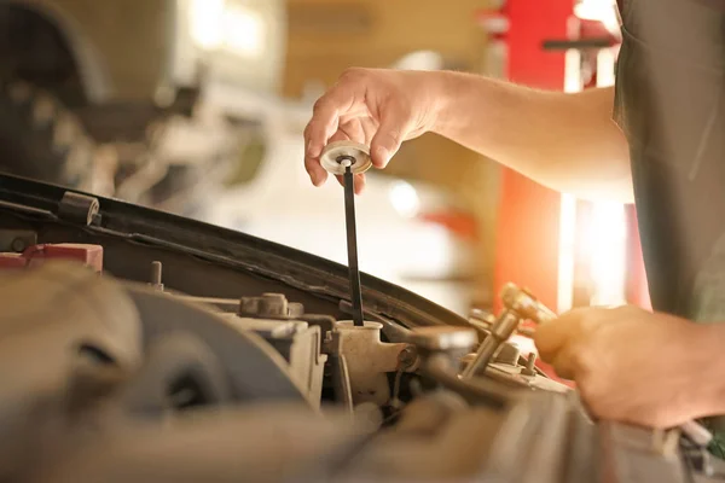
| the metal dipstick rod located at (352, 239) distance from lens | 122cm |
